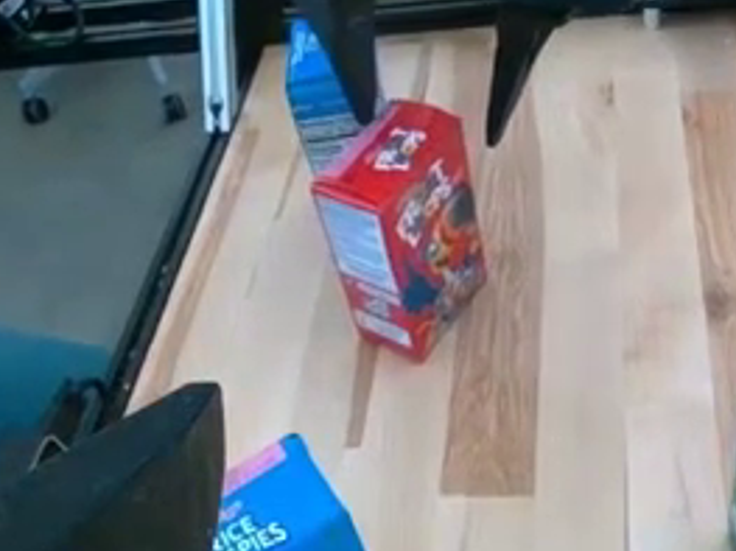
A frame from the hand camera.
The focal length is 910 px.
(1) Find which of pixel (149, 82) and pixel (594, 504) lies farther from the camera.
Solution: Pixel (149, 82).
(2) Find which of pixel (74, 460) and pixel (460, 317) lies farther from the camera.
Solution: Pixel (460, 317).
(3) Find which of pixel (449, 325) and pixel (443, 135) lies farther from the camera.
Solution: Pixel (449, 325).
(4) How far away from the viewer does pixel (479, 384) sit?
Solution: About 48.5 cm.
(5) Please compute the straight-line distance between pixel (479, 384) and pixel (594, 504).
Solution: About 9.2 cm.
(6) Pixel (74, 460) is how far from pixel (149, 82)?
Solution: About 237.1 cm.
